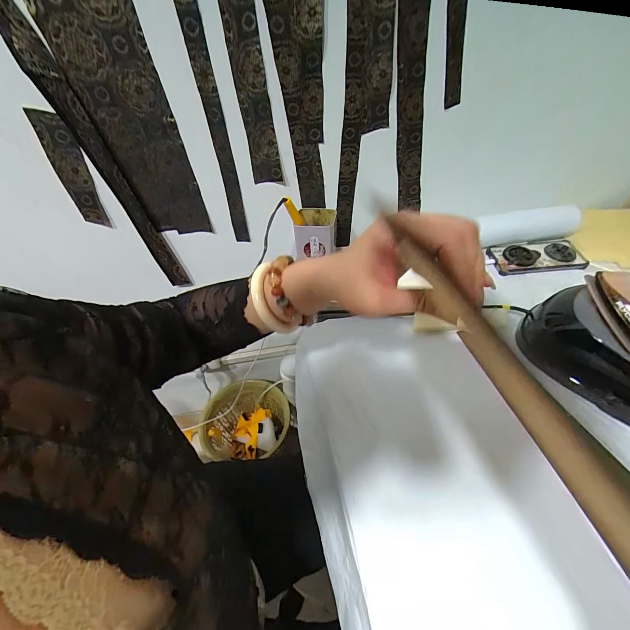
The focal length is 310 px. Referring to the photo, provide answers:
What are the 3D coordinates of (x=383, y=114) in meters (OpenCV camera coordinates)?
(0.105, -0.310, 0.485)

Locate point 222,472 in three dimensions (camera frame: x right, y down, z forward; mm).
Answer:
(-166, 282, 560)

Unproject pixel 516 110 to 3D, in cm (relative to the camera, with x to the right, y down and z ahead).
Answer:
(33.1, -33.5, 51.4)

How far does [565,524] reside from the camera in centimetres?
33.8

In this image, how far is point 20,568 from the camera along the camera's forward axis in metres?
0.15

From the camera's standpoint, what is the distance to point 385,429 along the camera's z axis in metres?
0.42

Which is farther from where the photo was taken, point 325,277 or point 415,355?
point 415,355

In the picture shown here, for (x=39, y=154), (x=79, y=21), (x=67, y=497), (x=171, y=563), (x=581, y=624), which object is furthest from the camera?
(x=39, y=154)

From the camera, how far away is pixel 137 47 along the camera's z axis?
0.40 metres

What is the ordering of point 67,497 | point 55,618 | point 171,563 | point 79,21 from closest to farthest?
point 55,618
point 67,497
point 171,563
point 79,21

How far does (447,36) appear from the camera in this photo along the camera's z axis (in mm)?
431

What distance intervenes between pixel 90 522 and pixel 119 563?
0.099 feet

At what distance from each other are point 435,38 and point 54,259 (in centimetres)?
73.7

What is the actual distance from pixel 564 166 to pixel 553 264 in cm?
19.6

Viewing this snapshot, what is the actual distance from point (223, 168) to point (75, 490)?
489 millimetres

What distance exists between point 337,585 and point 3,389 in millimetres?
399

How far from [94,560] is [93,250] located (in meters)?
0.57

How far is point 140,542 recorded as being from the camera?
20.2 centimetres

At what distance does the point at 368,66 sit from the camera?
1.458ft

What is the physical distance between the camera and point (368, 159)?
53.8 cm

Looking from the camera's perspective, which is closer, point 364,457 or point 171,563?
point 171,563

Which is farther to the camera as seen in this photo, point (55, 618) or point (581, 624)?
point (581, 624)

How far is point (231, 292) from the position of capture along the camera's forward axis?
33.9cm
